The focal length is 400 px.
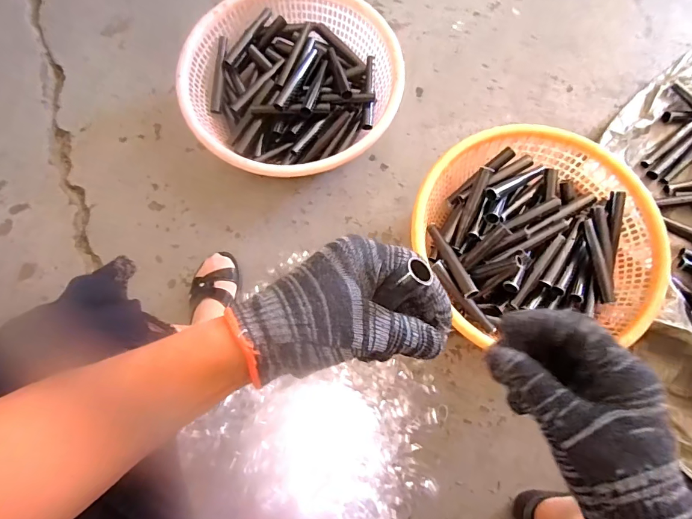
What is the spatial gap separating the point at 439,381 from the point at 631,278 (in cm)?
37.0

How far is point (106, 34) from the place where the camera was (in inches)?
34.56

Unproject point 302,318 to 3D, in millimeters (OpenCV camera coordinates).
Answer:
(-24, 32, 220)

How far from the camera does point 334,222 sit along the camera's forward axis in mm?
784

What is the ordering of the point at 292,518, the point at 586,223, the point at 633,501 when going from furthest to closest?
1. the point at 586,223
2. the point at 292,518
3. the point at 633,501

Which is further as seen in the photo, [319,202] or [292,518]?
[319,202]

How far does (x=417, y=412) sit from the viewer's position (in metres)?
0.682

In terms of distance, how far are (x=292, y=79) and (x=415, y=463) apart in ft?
2.344

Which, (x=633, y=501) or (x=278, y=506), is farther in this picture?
(x=278, y=506)

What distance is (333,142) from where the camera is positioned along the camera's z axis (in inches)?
30.42

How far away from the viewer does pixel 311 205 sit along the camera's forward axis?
799 millimetres

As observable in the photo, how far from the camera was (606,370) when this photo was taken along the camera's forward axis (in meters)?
0.231

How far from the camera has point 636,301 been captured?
25.87 inches

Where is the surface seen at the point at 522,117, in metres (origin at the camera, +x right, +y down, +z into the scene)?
(0.370, -0.299, 0.846)

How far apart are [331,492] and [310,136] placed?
1.942 feet

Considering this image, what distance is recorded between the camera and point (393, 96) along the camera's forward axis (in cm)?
73.0

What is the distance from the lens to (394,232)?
2.580 feet

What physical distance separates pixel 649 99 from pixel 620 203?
12.70 inches

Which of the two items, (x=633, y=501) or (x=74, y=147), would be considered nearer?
(x=633, y=501)

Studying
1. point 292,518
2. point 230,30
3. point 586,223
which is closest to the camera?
point 292,518

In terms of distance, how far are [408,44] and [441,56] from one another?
0.260 ft

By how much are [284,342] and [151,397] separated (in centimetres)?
7.8

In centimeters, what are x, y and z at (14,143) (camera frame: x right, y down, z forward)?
(-68.9, -24.0, 83.6)
